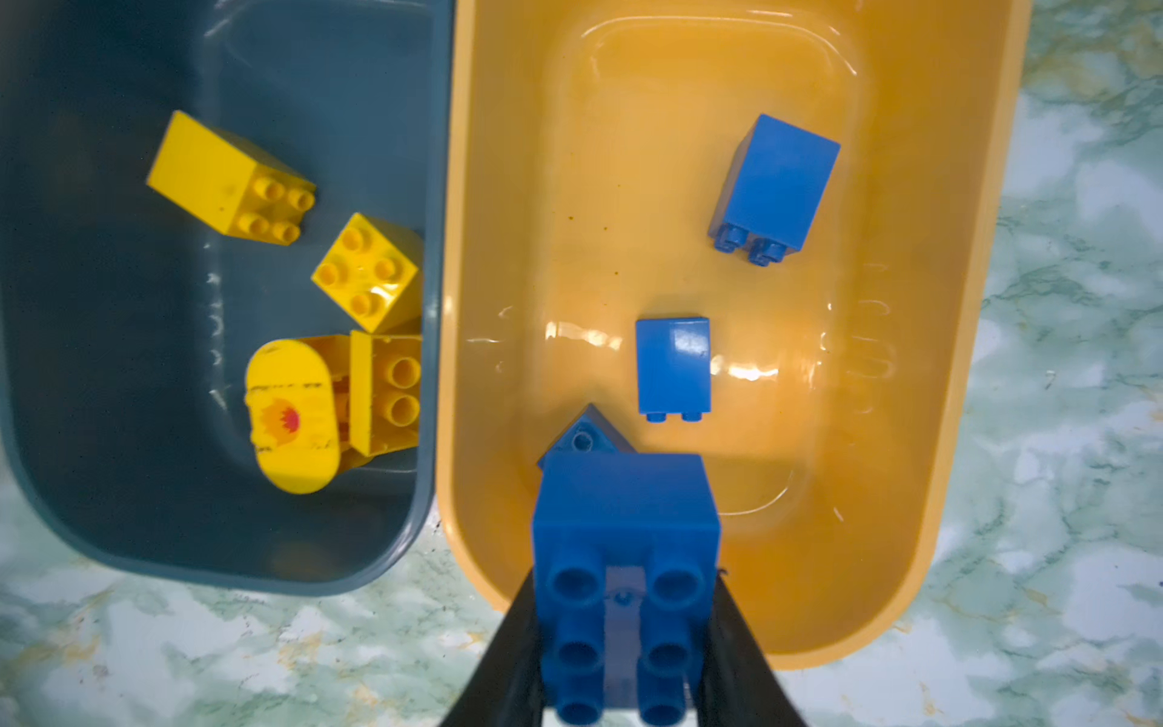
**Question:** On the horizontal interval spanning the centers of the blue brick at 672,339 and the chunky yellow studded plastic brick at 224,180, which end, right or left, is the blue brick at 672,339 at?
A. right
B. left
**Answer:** A

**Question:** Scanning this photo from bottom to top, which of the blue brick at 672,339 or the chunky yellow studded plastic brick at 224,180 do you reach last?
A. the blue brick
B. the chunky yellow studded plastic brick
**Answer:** B

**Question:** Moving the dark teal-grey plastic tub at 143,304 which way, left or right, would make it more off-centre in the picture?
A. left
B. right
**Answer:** A

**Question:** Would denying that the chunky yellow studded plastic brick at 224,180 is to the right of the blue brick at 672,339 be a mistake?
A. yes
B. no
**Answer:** B

